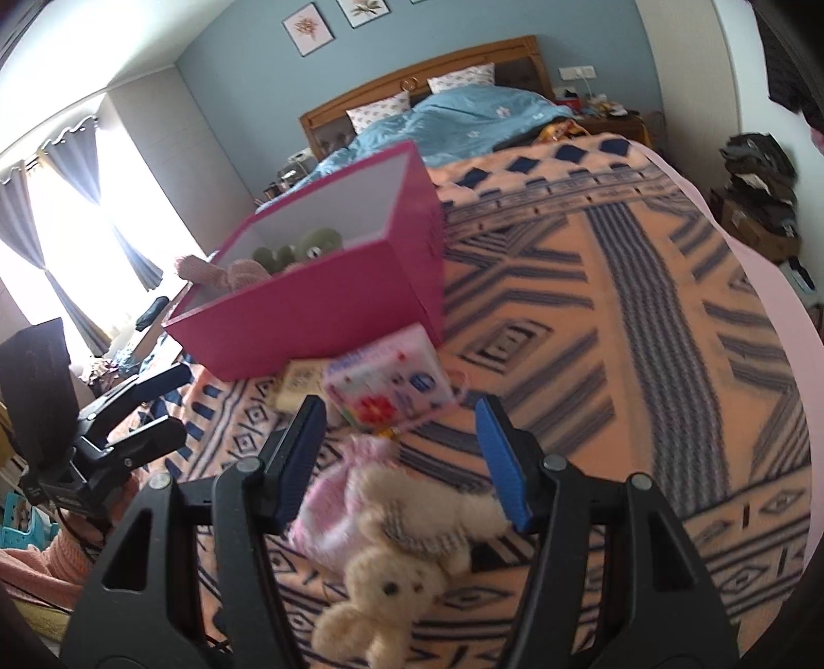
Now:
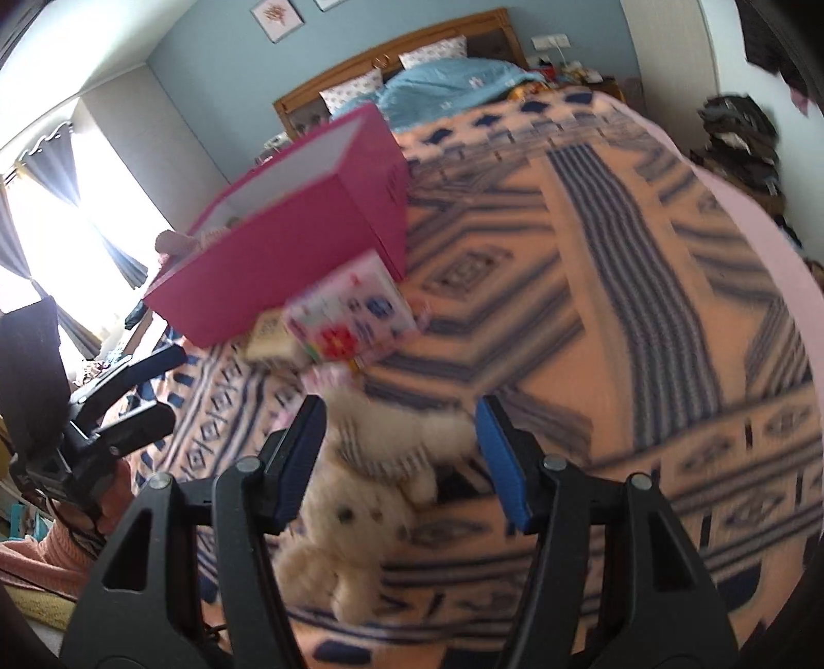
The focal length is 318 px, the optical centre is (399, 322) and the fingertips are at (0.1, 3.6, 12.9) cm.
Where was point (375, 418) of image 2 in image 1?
[418, 499]
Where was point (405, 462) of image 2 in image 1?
[445, 540]
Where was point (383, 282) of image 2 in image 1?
[428, 357]
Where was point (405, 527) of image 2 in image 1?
[440, 594]
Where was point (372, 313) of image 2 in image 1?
[414, 387]
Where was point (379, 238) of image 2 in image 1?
[421, 303]
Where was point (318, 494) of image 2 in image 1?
[364, 569]
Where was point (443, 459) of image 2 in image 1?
[478, 537]
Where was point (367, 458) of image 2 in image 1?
[410, 535]
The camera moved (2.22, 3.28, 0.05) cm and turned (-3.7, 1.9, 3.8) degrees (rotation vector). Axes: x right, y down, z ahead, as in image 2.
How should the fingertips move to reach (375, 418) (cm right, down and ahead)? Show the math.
Match in image 1: (418, 499)
Lens distortion: too large to triangulate
Depth ≈ 14.4 cm
Right of the camera ≈ -1.1 cm
Down from the camera ≈ 4.5 cm
From the fingertips = (right, down, depth) - fingertips = (-1.1, 4.5, 14.4) - (0.1, 3.6, 12.9) = (-1.2, 0.9, 1.5) cm
Is that point where the fingertips would close? maybe
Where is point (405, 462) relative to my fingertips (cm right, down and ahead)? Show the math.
Match in image 1: (445, 540)
Lens distortion: too large to triangulate
Depth ≈ 13.1 cm
Right of the camera ≈ 0.3 cm
Down from the camera ≈ 6.2 cm
From the fingertips = (right, down, depth) - fingertips = (0.3, 6.2, 13.1) - (0.1, 3.6, 12.9) = (0.2, 2.6, 0.2) cm
Is that point where the fingertips would close? no
